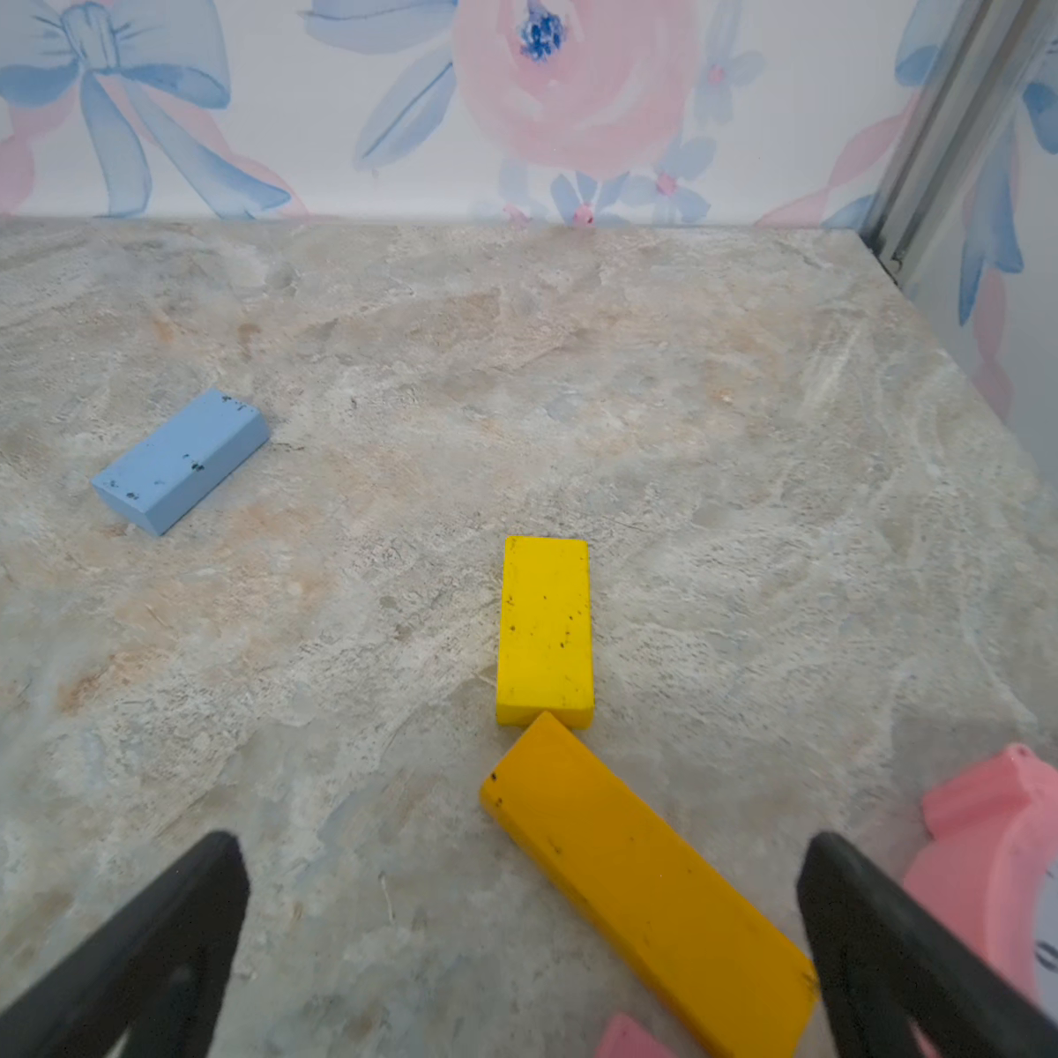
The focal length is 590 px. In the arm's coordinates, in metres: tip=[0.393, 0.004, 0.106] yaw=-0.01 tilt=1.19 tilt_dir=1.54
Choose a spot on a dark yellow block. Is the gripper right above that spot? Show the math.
Dark yellow block: pixel (642, 901)
Going straight down, the gripper lands at: (514, 956)
Error right in the image: about 0.032 m
Error up in the image: about 0.009 m
Image right, in the arm's axes = (cos(yaw), sin(yaw)) = (cos(-0.01), sin(-0.01)) = (1.000, -0.010)
Image up, in the arm's axes = (-sin(yaw), cos(yaw)) = (0.010, 1.000)
Move = error right * image right + error up * image up = 0.032 * (1.000, -0.010) + 0.009 * (0.010, 1.000) = (0.032, 0.009) m
Target = tip + move = (0.393, 0.004) + (0.032, 0.009) = (0.425, 0.013) m
Length of the move = sqrt(0.032^2 + 0.009^2) = 0.033 m
Lined up (within 0.02 m)? 0.033 >= 0.02, so no
